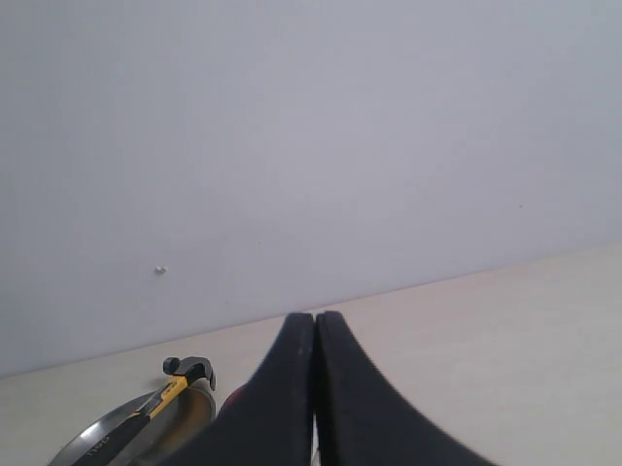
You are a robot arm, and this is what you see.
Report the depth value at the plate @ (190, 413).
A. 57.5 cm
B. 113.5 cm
A. 57.5 cm
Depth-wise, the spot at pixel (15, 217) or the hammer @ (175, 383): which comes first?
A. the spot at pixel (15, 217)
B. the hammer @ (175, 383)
B. the hammer @ (175, 383)
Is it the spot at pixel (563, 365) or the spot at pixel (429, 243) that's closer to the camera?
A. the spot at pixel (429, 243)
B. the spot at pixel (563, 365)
B. the spot at pixel (563, 365)
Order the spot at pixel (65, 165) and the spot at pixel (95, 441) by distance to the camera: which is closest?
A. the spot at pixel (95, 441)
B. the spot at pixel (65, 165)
A. the spot at pixel (95, 441)
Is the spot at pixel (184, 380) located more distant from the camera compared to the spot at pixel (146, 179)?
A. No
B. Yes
A. No
